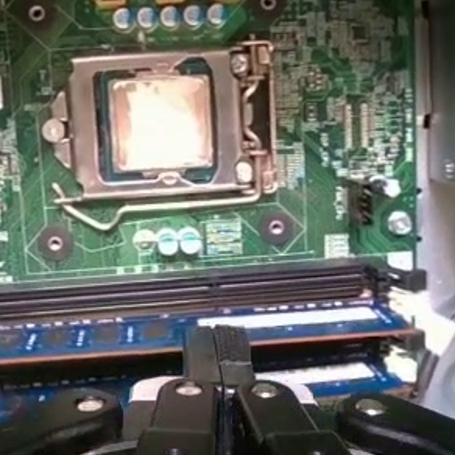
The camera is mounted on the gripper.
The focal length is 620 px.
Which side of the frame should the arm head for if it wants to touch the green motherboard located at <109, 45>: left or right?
Left.
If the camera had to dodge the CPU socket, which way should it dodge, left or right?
Right.
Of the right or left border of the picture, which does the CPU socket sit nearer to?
Left.
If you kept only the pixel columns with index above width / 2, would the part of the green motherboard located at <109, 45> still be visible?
No.
